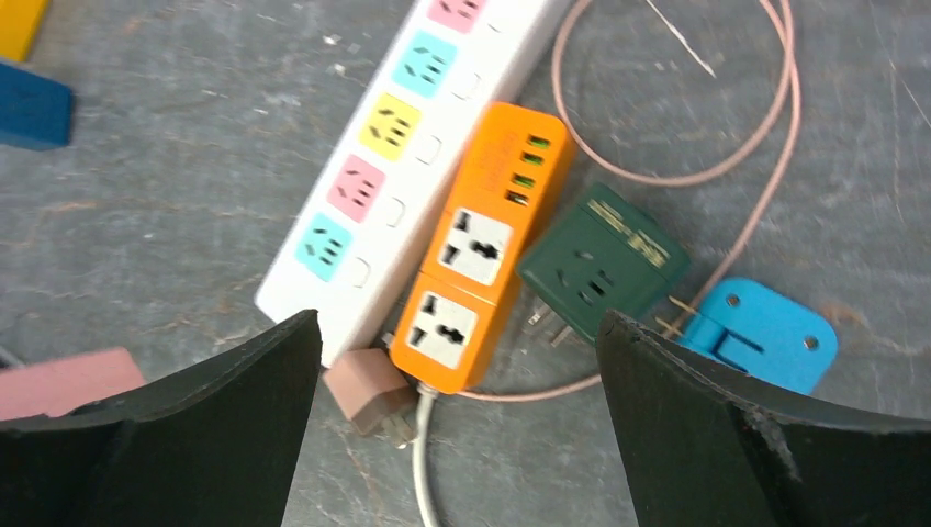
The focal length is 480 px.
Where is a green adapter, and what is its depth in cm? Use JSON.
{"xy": [602, 258], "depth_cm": 20.7}
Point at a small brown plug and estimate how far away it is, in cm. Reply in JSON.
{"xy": [368, 384], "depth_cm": 26.5}
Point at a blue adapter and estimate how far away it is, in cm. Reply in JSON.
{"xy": [760, 335], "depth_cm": 21.8}
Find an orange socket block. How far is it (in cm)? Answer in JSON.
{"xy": [482, 247], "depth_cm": 25.5}
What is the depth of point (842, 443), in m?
0.053
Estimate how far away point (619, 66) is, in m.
0.267
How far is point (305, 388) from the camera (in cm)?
13.4
